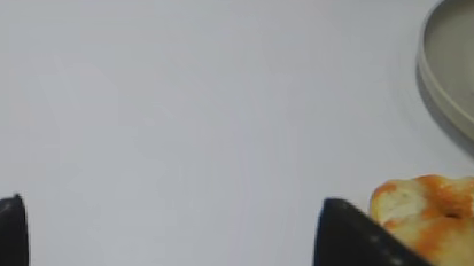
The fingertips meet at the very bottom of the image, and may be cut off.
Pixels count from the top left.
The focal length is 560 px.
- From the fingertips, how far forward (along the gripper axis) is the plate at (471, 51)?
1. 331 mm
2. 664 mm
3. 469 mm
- 1. 331 mm
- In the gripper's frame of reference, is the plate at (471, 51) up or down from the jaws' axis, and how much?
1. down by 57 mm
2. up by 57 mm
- 1. down by 57 mm
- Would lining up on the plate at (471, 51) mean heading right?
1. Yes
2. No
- 1. Yes
